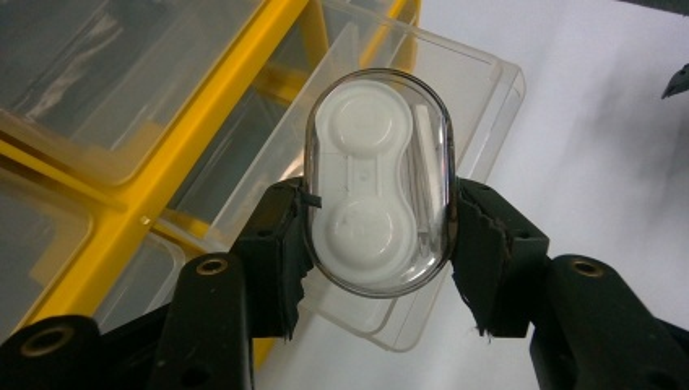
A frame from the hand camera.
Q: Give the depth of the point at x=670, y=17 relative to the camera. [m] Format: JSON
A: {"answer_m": 0.381}
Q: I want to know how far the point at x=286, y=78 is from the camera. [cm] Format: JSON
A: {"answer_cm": 23.7}
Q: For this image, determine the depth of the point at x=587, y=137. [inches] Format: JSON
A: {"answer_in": 13.3}
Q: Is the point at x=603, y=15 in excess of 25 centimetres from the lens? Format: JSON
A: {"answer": true}
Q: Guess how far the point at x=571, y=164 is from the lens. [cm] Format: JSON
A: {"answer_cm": 32.9}
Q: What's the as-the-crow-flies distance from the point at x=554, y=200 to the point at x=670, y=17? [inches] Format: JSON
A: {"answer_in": 10.4}
